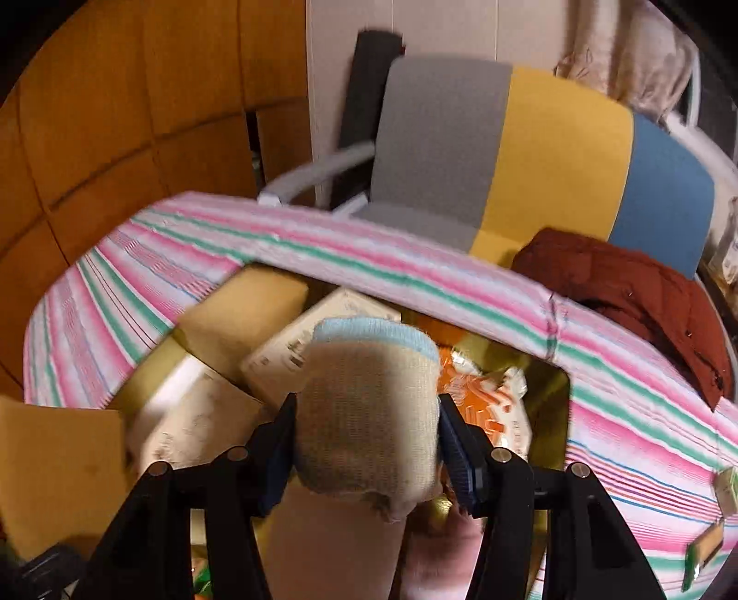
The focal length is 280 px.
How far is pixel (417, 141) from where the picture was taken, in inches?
27.7in
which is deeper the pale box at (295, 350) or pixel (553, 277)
pixel (553, 277)
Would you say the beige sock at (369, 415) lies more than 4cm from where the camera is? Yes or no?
yes
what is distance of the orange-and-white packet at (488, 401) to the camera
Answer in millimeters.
134mm
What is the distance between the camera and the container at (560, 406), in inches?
5.8in
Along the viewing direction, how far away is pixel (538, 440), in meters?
0.154m
